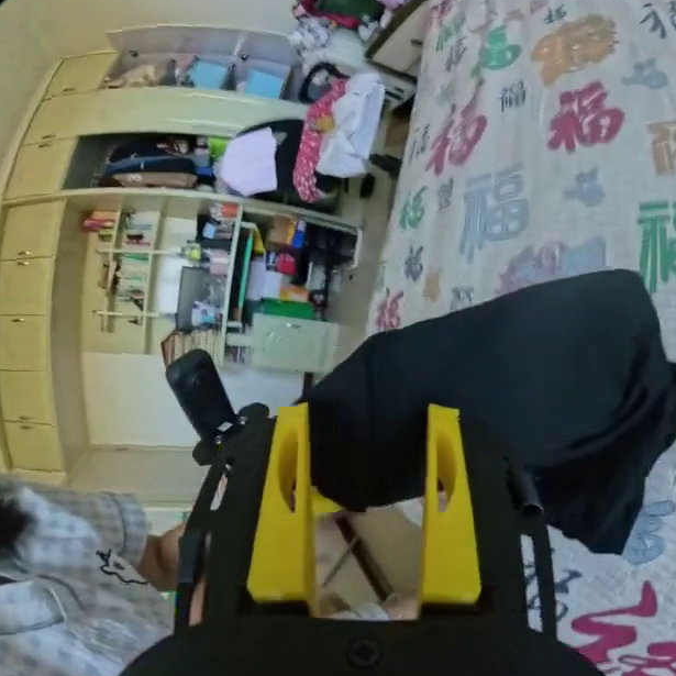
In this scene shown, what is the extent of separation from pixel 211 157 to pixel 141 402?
2.008 meters

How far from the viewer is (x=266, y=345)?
2172mm

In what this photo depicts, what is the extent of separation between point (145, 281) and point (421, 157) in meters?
2.232

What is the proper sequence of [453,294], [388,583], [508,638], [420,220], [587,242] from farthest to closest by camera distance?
[388,583] > [420,220] > [453,294] > [587,242] > [508,638]

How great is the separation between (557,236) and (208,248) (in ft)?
7.246

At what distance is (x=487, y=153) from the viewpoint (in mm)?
454

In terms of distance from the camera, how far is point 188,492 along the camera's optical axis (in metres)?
1.883

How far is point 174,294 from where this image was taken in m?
2.298

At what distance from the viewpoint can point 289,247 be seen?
7.039ft

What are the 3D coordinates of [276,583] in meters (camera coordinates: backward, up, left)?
(-0.051, -0.051, 0.015)

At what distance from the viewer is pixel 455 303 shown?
0.489 m

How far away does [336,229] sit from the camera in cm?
214.4

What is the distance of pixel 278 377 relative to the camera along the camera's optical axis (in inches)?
107.15

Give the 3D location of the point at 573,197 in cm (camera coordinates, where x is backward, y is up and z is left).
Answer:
(-29.9, 19.2, -27.5)

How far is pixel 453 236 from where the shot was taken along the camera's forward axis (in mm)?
521

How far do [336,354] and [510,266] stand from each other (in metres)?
1.935

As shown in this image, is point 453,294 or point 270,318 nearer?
point 453,294

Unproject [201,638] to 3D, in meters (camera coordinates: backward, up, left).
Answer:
(-0.035, -0.051, 0.027)

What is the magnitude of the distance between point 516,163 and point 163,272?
8.135 ft

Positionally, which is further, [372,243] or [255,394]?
[255,394]

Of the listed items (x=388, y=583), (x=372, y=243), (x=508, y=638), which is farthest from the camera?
(x=372, y=243)

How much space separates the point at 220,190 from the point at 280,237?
529mm

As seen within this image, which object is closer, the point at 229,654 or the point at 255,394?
the point at 229,654
